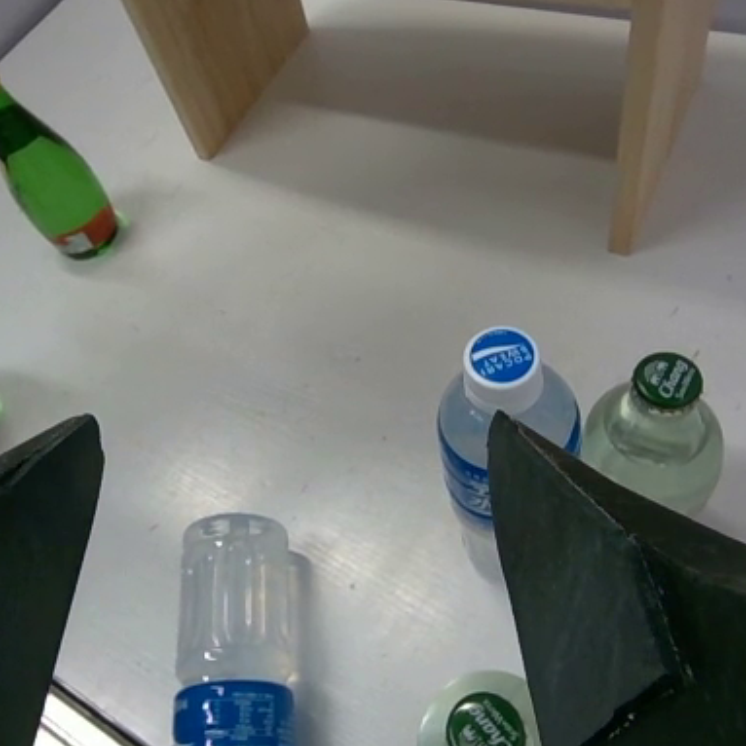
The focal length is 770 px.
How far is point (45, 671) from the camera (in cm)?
12.0
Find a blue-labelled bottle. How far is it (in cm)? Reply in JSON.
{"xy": [234, 645], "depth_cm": 41.9}
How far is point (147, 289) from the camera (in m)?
0.65
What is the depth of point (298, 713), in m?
0.44
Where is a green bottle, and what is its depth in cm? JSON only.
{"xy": [57, 191], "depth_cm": 62.8}
